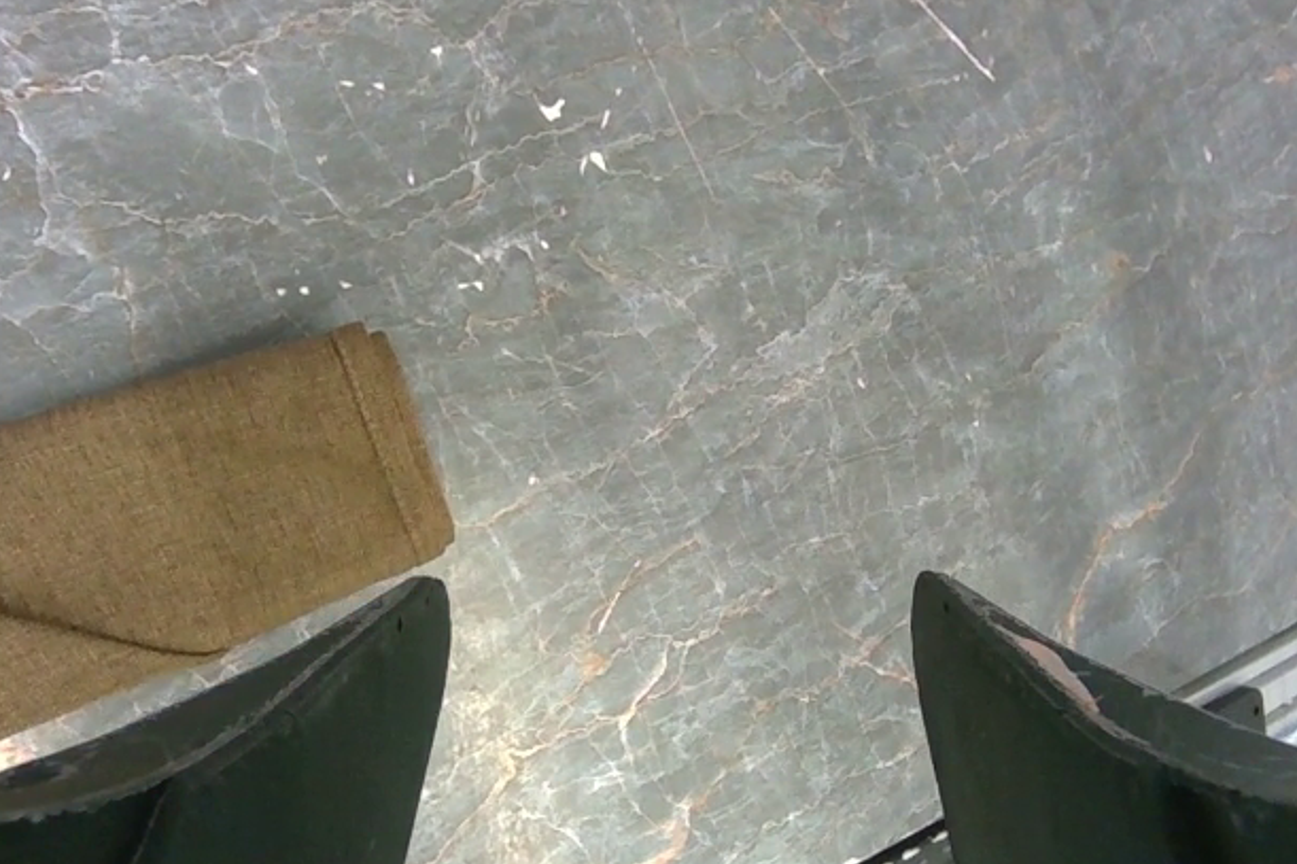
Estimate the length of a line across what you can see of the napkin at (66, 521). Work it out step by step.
Physical size ≈ 8.1 cm
Edge pixels: (31, 416), (123, 690)
Apparent size = √((123 − 31)² + (690 − 416)²) = 289 px
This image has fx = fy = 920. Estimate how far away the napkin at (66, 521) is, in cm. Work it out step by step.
Distance = focal length × physical size / apparent size = 920 × 8.1 / 289 = 25.8 cm
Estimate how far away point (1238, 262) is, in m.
0.601
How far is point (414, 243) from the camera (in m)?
0.326
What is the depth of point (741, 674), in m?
0.401
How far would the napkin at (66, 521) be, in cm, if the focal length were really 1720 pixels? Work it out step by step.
Distance = focal length × physical size / apparent size = 1720 × 8.1 / 289 = 48.2 cm
